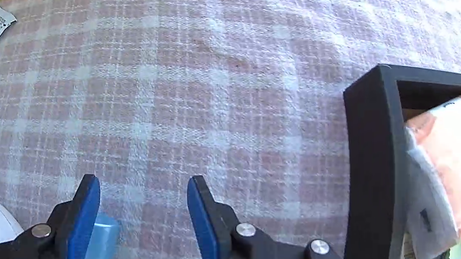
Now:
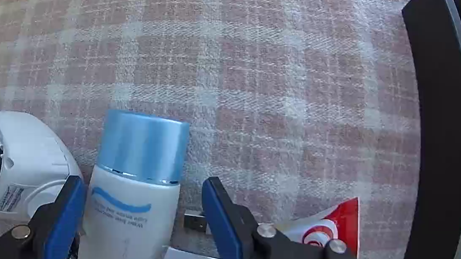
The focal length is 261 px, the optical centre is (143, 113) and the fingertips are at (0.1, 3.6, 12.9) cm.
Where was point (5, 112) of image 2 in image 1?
out of view
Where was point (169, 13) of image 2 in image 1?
[105, 114]
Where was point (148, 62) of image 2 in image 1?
[87, 160]
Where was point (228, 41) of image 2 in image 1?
[155, 144]
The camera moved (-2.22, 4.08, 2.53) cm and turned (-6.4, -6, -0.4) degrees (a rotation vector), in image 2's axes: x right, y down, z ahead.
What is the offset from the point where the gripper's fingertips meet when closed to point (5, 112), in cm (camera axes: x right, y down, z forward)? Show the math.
In image 1: out of view, so can't triangulate
Depth: about 12.7 cm
Right of the camera: about -7.4 cm
Down from the camera: about -0.1 cm
Offset = (right, down, depth) - fingertips = (-7.4, -0.1, 12.7) - (0.1, 3.6, 12.9) = (-7.5, -3.7, -0.2) cm
Is that point where the fingertips would close? no
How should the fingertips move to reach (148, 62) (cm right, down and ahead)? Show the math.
In image 1: (87, 160)
Lens distortion: small
Corrected for the turn = (87, 160) rotated by (6.4, 6, 0.4) degrees = (115, 130)
Parallax in y = 130 - 62 = 68 px
Pixels from centre = 130 - 113 = 17 px
Depth = (focal length * move down - pixels from centre * move ahead) / parallax = (261 * 4.08 - 17 * 2.53) / 68 = (1064.88 - 43.01) / 68 = 1021.87 / 68 = 15.0 cm
Right of the camera = (x - centre x) * depth / focal length = (148 - 143) * 15.0 / 261 = 0.3 cm
Down from the camera = (y - centre y) * depth / focal length = (62 - 113) * 15.0 / 261 = -2.9 cm
Offset = (right, down, depth) - fingertips = (0.3, -2.9, 15.0) - (0.1, 3.6, 12.9) = (0.2, -6.5, 2.1) cm
Is that point where the fingertips would close? no
